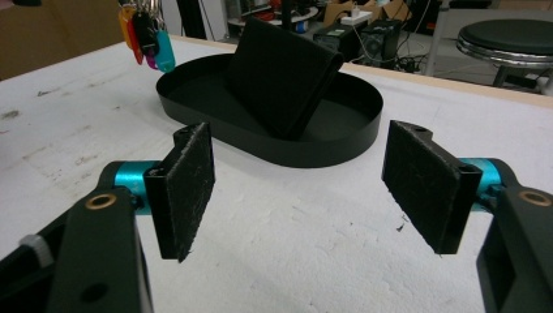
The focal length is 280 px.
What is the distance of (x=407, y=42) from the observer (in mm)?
2314

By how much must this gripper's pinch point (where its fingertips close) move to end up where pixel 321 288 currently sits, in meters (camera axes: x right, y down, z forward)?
(0.019, 0.074, 0.060)

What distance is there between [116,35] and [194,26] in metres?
0.819

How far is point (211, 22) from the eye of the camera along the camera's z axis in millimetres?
2396

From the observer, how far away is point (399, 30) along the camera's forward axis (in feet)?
5.720

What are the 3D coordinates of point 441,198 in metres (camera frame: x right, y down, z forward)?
(0.045, 0.012, 0.076)

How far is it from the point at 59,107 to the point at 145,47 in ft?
0.676

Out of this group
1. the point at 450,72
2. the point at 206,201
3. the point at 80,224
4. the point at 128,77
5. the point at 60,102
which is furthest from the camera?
the point at 450,72

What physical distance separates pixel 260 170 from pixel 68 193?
177 millimetres

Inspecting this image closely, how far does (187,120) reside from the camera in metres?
0.326

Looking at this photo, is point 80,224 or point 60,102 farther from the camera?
point 60,102

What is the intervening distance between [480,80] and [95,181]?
6.876ft

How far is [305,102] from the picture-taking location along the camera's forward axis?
27.4 cm

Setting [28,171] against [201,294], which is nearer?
[201,294]

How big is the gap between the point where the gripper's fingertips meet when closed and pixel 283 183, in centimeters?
13.6

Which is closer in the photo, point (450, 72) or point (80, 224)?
point (80, 224)

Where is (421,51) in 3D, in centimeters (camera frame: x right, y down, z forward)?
(109.9, -78.9, 212.7)

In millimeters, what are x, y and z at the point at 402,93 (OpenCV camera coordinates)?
(160, -80, 360)

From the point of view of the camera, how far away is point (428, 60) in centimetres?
161.6

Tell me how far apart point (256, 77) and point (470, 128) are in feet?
0.786

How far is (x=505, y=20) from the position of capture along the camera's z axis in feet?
3.062

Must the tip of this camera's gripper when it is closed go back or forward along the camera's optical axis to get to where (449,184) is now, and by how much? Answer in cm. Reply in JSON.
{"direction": "back", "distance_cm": 3.9}

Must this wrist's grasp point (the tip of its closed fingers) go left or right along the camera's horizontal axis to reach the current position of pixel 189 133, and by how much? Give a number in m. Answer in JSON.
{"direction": "left", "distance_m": 0.039}

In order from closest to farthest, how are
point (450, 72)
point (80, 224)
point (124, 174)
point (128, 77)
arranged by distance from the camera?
point (80, 224) < point (124, 174) < point (128, 77) < point (450, 72)

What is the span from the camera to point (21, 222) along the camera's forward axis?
0.769 ft

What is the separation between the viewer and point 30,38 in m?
1.520

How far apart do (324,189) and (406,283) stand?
0.092 m
